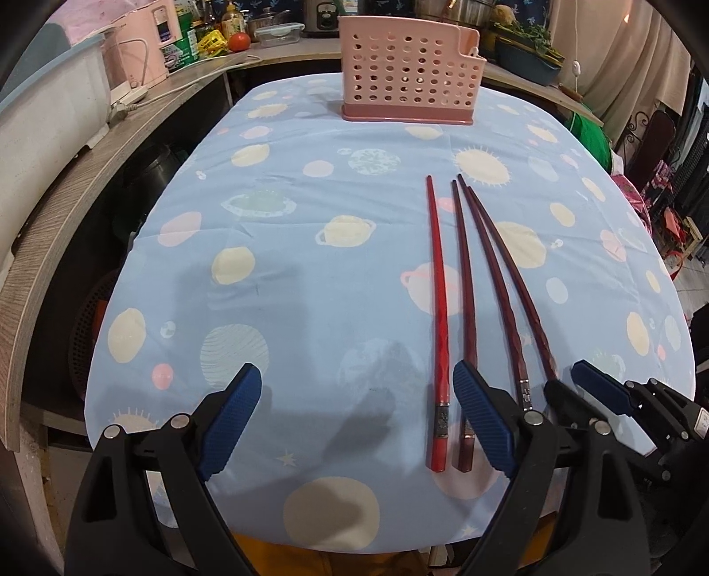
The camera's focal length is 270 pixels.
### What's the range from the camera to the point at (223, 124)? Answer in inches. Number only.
12.8

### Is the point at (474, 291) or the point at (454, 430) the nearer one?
point at (454, 430)

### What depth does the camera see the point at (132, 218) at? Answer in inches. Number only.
16.0

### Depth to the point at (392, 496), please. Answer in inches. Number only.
4.5

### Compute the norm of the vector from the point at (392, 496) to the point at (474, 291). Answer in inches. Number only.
5.5

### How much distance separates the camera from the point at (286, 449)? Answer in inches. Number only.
5.0

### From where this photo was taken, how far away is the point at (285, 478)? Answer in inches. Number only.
4.6

